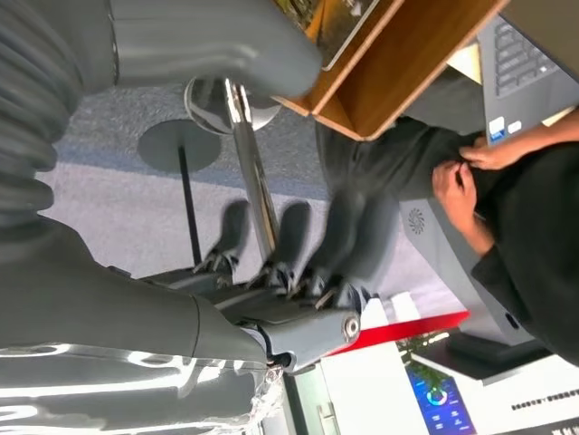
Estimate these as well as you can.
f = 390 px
The offset in depth of the point at (x=214, y=221) relative to the point at (x=410, y=31) is 182.4 cm.
The offset in depth of the point at (x=387, y=74) relative to the card located at (x=335, y=20) is 3.8 cm.
The distance from the camera to the point at (x=430, y=22) is 17.9 cm.
The distance from the camera to the point at (x=435, y=65) is 17.2 cm.
Measured point to point, the point at (x=410, y=31) and the card located at (x=335, y=20) are 5.2 cm apart.
The point at (x=214, y=221) lies at a distance from the point at (x=435, y=65) of about 189.6 cm.
